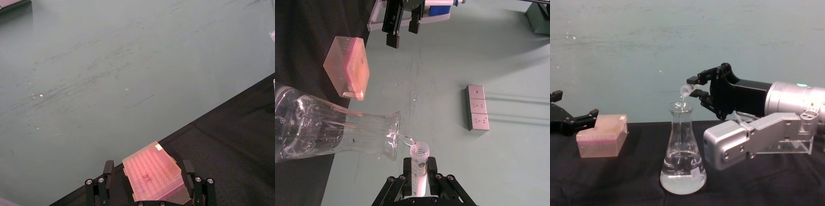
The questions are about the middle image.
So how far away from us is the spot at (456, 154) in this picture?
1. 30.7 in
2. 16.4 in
1
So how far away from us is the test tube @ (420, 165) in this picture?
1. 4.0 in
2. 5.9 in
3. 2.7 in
2
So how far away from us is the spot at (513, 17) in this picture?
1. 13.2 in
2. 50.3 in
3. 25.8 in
2
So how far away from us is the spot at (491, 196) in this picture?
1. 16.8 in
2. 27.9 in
2
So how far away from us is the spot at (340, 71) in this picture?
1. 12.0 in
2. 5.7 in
1
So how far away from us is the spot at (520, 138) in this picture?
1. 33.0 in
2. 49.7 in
1
